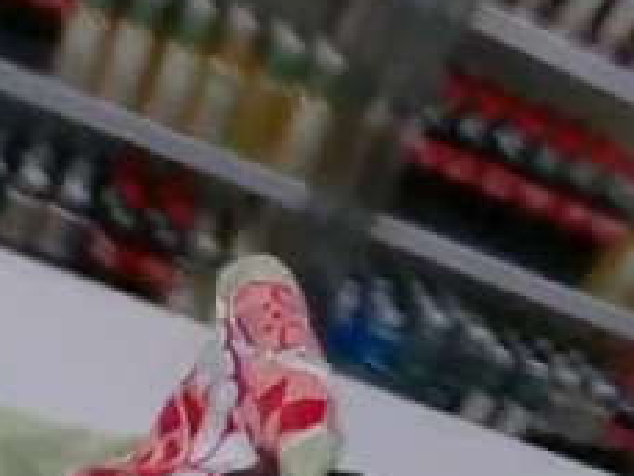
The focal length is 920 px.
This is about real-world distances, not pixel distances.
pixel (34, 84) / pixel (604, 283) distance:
1.00 m
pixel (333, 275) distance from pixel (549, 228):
0.41 m
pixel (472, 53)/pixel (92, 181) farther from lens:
pixel (472, 53)
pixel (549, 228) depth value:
1.57 m
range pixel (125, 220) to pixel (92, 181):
0.12 m
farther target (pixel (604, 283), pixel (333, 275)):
pixel (604, 283)
